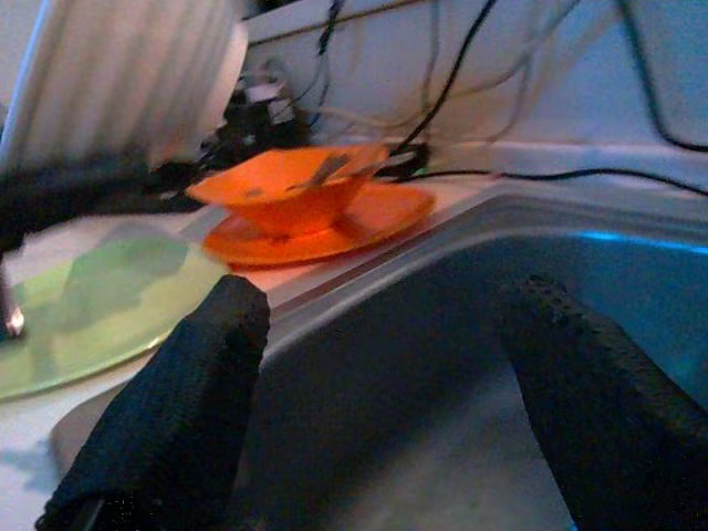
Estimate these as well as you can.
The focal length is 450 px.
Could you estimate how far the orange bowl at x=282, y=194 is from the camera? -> 36.9cm.
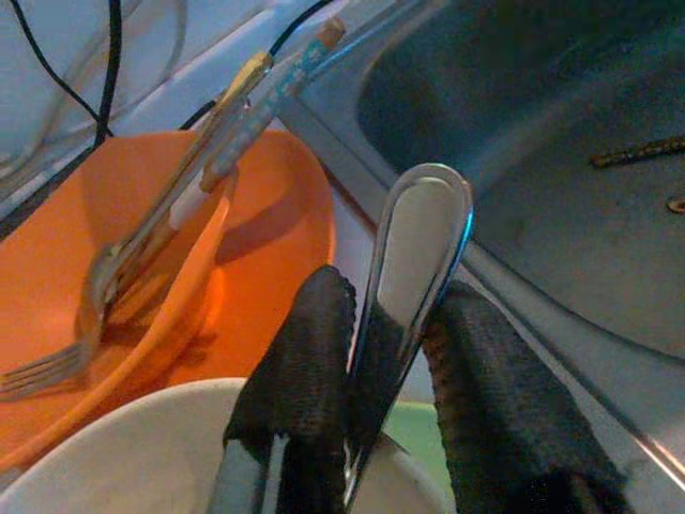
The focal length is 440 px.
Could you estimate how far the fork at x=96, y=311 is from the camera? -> 24.0cm.
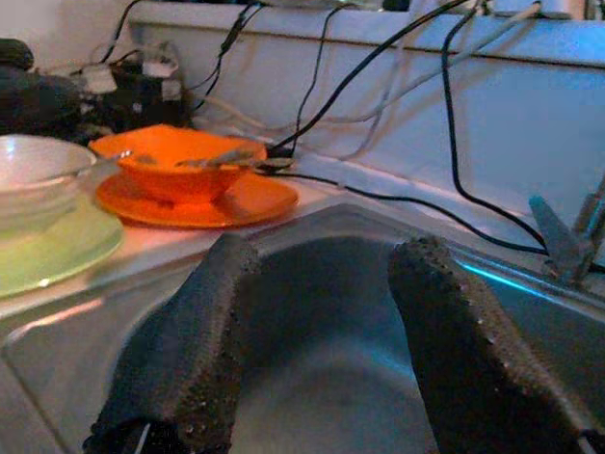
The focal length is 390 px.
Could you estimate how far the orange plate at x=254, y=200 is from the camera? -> 47.1cm.
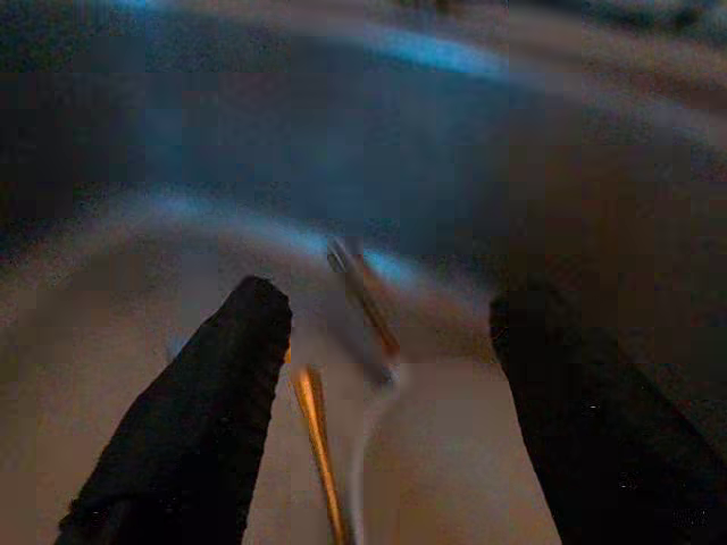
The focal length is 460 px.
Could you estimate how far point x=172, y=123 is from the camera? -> 32.1cm.
